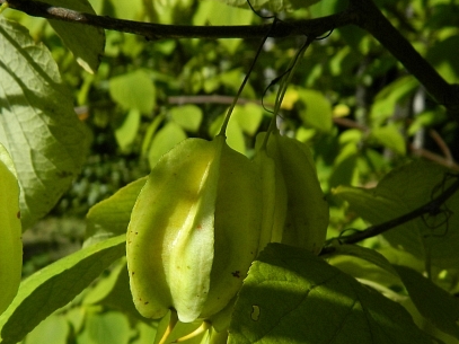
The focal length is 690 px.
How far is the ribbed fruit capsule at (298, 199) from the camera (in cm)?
15.1
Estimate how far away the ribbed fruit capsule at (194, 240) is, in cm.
13.7
